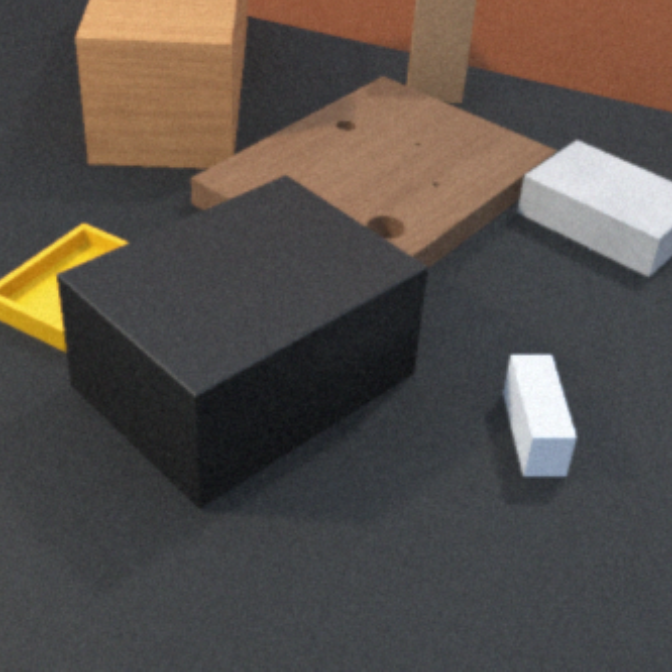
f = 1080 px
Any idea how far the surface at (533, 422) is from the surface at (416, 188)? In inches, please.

9.1

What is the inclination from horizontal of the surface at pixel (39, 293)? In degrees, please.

0

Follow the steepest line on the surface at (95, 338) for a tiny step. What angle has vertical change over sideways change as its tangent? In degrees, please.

90

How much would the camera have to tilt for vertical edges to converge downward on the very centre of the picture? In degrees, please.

49

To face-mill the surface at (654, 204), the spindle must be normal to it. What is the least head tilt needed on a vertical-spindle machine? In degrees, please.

0

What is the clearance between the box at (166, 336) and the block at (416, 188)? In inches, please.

0.8

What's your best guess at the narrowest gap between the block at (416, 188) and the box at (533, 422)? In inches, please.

3.9

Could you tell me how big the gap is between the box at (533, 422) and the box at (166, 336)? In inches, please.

2.0

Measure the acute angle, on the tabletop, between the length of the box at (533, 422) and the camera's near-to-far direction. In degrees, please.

5

